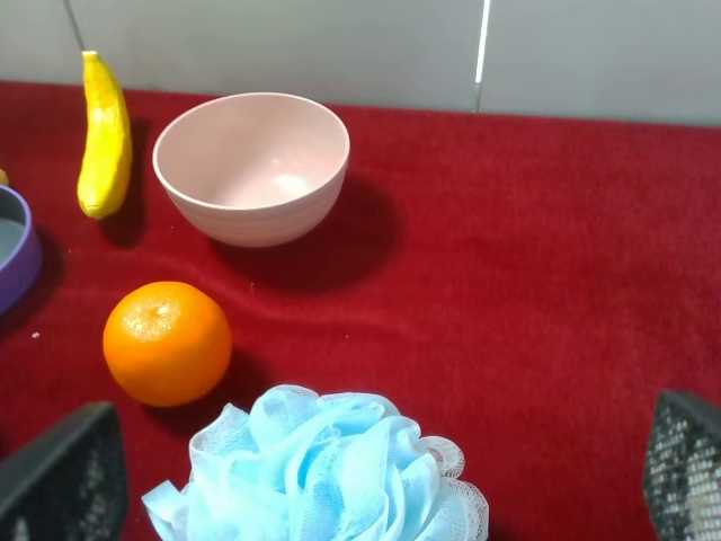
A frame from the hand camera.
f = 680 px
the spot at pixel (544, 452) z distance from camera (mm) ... 420
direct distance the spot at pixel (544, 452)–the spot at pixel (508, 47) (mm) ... 412
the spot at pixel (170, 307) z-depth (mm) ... 414
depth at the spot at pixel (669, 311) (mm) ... 495
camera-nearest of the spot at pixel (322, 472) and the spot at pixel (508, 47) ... spot at pixel (322, 472)
